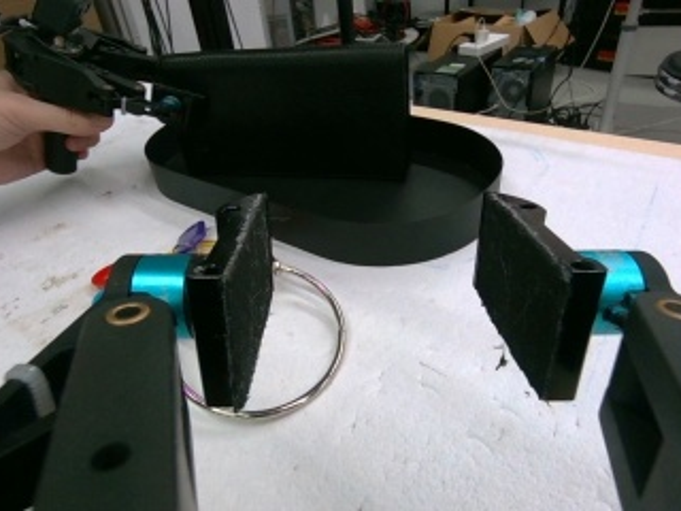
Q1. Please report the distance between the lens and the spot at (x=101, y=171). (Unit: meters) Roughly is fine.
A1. 0.42 m

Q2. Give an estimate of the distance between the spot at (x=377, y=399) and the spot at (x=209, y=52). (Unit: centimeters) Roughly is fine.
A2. 28 cm

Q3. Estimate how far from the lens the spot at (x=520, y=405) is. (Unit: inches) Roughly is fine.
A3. 7 in

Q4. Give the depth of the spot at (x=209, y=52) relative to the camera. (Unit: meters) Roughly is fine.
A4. 0.34 m

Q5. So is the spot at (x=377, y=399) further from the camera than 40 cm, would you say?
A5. no

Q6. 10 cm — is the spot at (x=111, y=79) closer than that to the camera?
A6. no

